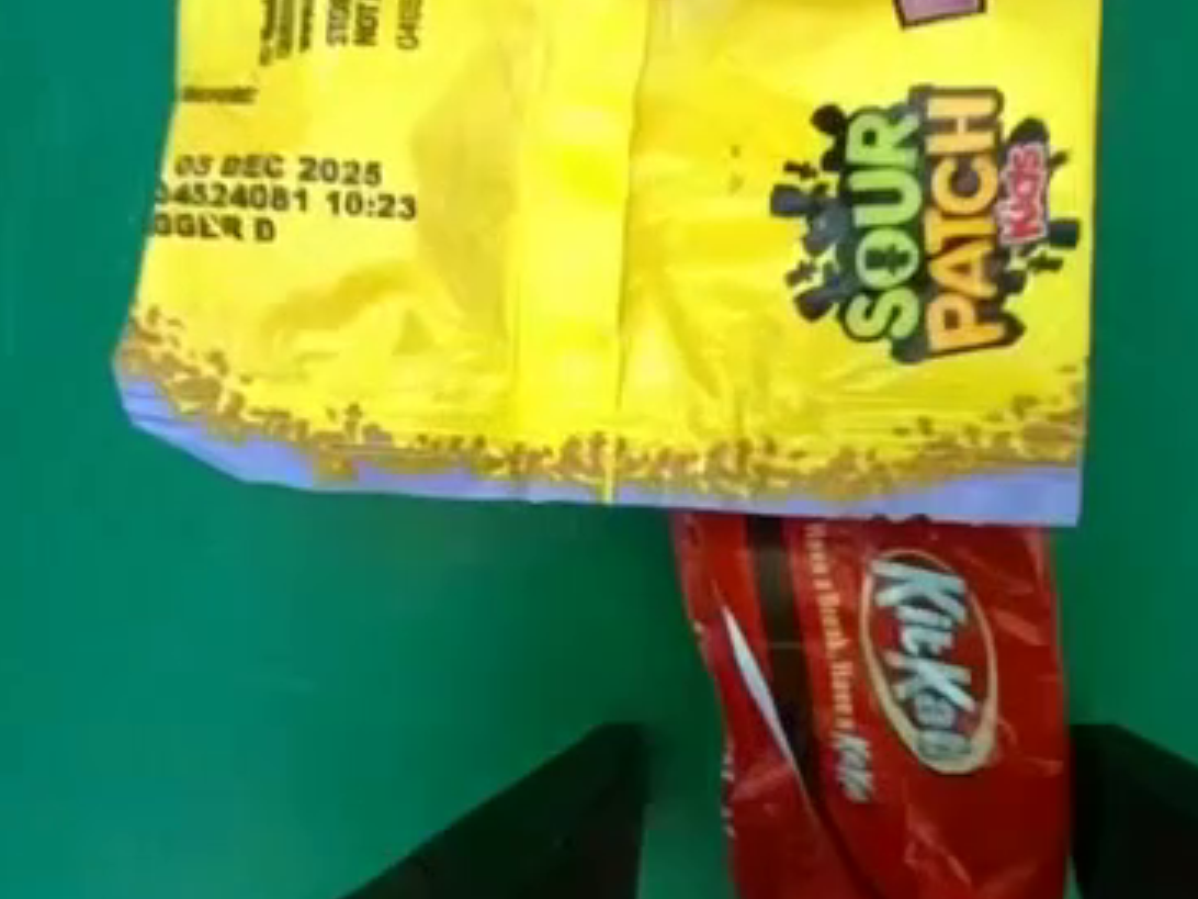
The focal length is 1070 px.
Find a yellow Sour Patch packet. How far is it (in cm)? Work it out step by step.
Location: (617, 245)
Endpoints: (154, 221), (1088, 256)
Span in the image = √((1088 - 154)² + (256 - 221)²) = 935 px
Physical span ≈ 7.4 cm
Depth = focal length · physical span / span in the image = 1070 · 7.4 / 935 = 8.5 cm
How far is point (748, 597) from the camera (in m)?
0.090
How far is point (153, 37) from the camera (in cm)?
9.9
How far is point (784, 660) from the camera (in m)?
0.091
